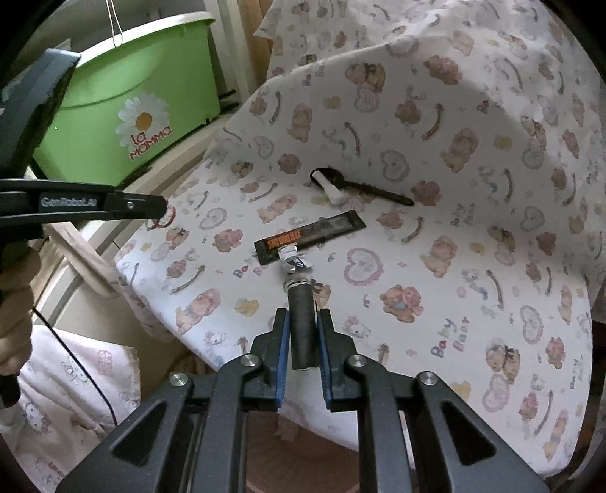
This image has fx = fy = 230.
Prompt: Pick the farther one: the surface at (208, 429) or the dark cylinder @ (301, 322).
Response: dark cylinder @ (301, 322)

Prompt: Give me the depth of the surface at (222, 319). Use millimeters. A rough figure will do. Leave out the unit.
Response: 170

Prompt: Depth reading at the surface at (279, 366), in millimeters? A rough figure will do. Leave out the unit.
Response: 78

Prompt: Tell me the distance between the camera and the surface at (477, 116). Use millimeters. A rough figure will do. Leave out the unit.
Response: 129

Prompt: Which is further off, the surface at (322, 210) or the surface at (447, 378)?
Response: surface at (322, 210)

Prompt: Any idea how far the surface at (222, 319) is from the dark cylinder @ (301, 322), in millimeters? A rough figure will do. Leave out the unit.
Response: 82

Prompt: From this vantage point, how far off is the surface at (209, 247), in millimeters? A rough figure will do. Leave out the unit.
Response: 222

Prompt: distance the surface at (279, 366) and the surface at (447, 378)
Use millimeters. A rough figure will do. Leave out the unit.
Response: 120

